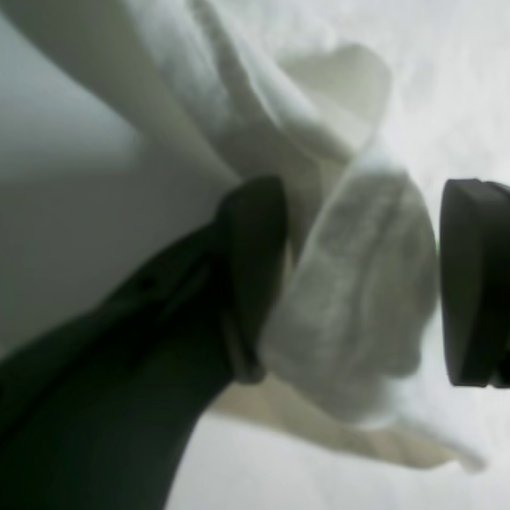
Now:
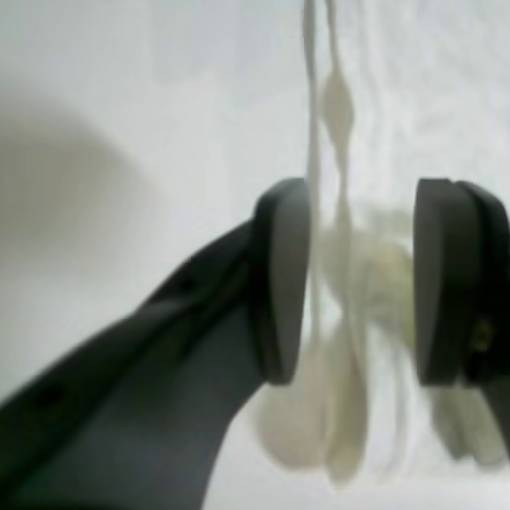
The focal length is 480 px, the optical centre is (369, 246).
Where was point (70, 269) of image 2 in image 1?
out of view
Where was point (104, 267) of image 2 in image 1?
out of view
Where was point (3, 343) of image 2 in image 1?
out of view
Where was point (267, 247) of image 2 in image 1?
on the gripper
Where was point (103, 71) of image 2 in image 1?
out of view
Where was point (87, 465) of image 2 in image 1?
on the gripper
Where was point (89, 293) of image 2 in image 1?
out of view
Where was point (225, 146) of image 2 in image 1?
out of view
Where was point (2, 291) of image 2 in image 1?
out of view
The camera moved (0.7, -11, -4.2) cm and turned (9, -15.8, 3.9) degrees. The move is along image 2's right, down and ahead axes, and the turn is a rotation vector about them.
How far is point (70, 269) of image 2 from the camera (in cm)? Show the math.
Same point in image 1: out of view, so can't triangulate
Depth ≈ 14.8 cm
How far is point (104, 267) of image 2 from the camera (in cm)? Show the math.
Same point in image 1: out of view, so can't triangulate
Depth ≈ 15.1 cm
